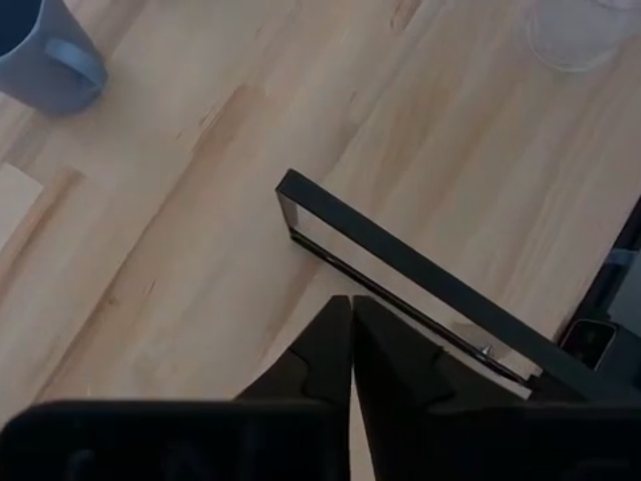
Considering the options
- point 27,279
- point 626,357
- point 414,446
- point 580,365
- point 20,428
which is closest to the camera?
point 20,428

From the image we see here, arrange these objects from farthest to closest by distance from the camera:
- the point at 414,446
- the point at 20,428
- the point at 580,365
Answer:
the point at 580,365 → the point at 414,446 → the point at 20,428

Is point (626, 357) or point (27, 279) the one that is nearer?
point (626, 357)

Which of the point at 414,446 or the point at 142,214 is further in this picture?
the point at 142,214

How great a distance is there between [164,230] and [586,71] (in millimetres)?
365

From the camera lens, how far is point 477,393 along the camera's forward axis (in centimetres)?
6.0

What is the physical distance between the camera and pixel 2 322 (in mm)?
345

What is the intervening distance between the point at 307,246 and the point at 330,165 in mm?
77

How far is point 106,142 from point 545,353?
0.355 m

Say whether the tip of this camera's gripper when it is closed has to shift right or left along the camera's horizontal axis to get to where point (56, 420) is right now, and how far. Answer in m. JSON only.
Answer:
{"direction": "left", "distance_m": 0.029}

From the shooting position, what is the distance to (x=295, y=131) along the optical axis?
0.369 metres

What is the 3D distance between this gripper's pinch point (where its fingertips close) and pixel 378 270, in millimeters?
212

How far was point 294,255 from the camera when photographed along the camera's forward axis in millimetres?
359

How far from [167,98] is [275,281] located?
0.182 meters

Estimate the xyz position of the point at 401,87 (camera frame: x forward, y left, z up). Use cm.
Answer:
(33.3, -6.2, 11.7)

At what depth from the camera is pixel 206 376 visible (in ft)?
1.142

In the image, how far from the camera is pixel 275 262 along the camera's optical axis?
1.175 ft

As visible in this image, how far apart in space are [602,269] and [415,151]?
18.2cm

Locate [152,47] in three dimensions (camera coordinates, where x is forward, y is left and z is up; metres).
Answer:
(0.372, 0.146, 0.168)

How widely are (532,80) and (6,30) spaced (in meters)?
0.415

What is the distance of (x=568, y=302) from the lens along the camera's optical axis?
1.080ft

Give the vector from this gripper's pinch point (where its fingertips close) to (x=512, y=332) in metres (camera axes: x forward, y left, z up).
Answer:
(0.062, -0.068, -0.016)

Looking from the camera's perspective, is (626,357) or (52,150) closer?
(626,357)

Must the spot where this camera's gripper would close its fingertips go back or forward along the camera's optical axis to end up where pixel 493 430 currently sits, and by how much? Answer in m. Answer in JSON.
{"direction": "back", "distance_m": 0.070}

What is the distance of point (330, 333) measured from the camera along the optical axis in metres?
0.081

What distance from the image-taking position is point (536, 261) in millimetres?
330

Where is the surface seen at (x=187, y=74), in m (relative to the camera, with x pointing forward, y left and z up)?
(0.370, 0.115, 0.143)
